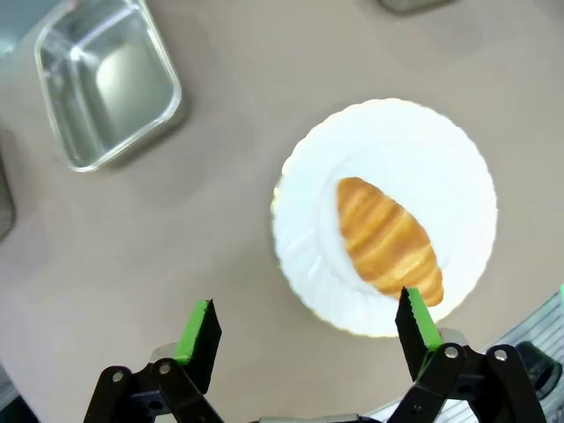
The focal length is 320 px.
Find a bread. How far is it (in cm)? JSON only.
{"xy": [388, 240], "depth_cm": 25.5}
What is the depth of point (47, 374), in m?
0.325
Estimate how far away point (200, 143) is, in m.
0.293
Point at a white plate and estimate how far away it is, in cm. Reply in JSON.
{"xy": [459, 176], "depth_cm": 27.9}
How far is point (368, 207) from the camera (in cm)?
26.4
